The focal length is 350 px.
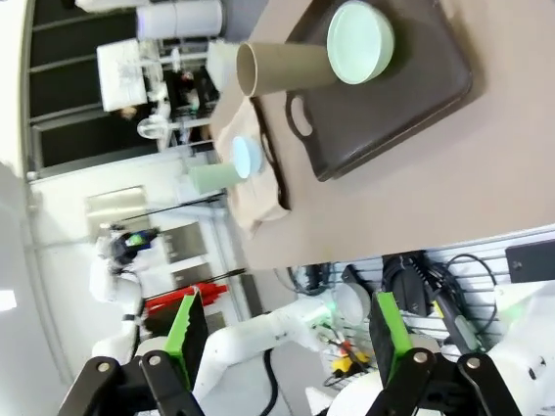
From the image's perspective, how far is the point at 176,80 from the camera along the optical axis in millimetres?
3031

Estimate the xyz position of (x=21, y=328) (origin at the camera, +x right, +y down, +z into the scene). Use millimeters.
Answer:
(-2410, 1139, 2585)

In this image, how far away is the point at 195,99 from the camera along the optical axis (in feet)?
10.201

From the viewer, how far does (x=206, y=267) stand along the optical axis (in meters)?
4.303

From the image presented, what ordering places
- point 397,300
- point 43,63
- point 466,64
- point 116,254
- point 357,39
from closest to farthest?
point 466,64
point 357,39
point 397,300
point 116,254
point 43,63

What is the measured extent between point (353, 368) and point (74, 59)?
4.678 metres

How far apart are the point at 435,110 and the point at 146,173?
4224mm

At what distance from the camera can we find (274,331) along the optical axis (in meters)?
1.028

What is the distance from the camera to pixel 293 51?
510 millimetres

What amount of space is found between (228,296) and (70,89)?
331.3 centimetres

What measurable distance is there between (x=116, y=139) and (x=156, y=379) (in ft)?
14.842

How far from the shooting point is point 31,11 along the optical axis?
11.422 ft

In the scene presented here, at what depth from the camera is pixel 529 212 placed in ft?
1.084

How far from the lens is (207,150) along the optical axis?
3992 millimetres

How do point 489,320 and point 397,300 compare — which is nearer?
point 489,320

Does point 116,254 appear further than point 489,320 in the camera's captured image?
Yes

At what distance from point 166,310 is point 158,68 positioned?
265.9 centimetres

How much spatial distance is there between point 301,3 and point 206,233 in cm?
392.8

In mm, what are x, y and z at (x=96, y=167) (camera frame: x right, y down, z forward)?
(-2232, -489, 3974)

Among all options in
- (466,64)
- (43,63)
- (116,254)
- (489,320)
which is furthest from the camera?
(43,63)

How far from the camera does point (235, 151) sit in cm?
96.3

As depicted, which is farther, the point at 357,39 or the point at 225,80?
the point at 225,80

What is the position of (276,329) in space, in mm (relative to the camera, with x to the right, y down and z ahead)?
(-3, 367, 1033)
